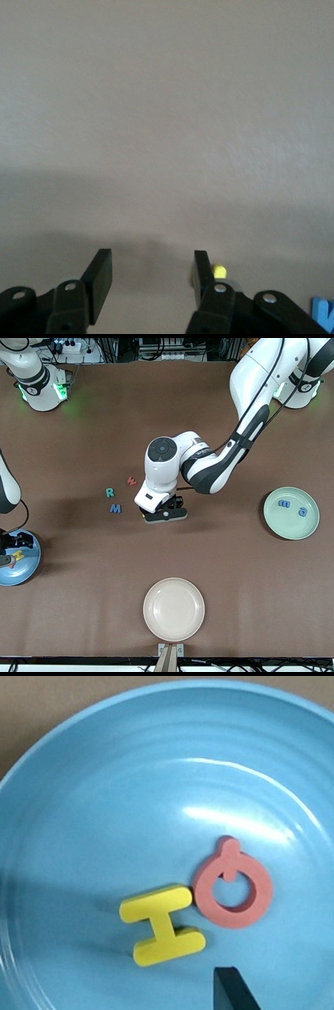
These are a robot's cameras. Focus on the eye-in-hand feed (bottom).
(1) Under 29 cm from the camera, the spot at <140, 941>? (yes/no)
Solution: yes
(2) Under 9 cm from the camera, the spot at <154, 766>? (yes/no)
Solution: no
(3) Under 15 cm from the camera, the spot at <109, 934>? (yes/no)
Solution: no
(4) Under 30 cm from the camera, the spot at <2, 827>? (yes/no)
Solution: yes
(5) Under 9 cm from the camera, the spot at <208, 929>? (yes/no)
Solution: no
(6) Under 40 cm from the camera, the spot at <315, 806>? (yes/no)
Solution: yes
